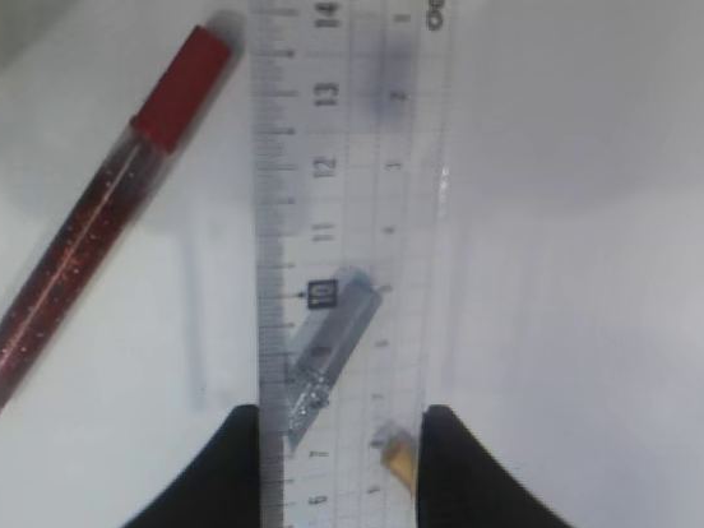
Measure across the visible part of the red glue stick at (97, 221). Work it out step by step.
Real size ≈ 1.4 cm
Edge pixels: (74, 206), (119, 236)
Size in the image = sqrt((119 - 74)^2 + (236 - 206)^2) = 54 px
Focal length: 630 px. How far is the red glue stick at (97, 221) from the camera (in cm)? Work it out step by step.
Distance = focal length * real size / size in the image = 630 * 1.4 / 54 = 16.3 cm
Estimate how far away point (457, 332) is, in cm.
20.6
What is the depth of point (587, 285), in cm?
20.7
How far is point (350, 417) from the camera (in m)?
0.125
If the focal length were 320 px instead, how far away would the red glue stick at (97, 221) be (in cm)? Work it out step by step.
Distance = focal length * real size / size in the image = 320 * 1.4 / 54 = 8.3 cm
